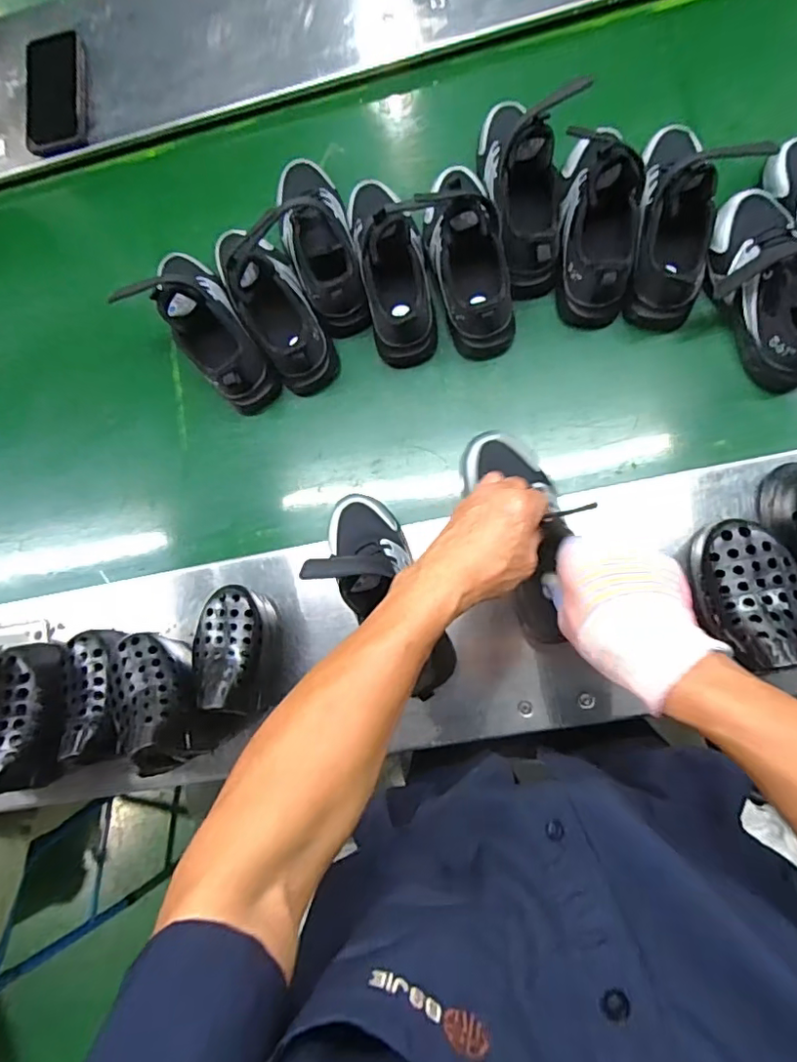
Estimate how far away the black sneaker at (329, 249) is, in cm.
64.3
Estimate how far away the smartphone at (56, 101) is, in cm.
71.9
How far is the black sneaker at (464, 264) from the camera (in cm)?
59.8
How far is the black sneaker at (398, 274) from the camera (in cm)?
60.7
